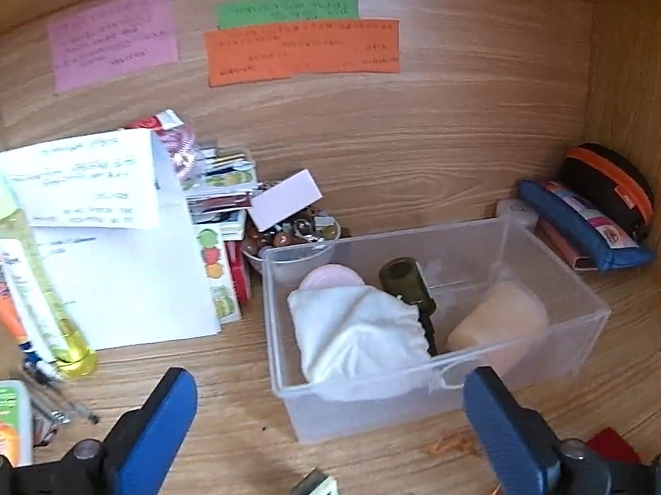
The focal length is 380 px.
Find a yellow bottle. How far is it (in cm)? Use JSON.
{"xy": [31, 267], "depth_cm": 23.9}
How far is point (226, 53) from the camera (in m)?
0.327
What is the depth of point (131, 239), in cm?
28.5
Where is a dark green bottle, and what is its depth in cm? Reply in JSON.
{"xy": [407, 281], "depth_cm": 32.8}
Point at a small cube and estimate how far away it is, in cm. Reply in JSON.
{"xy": [314, 493], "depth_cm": 19.0}
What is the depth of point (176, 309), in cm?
33.1
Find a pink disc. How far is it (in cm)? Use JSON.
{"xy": [331, 278], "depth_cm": 31.1}
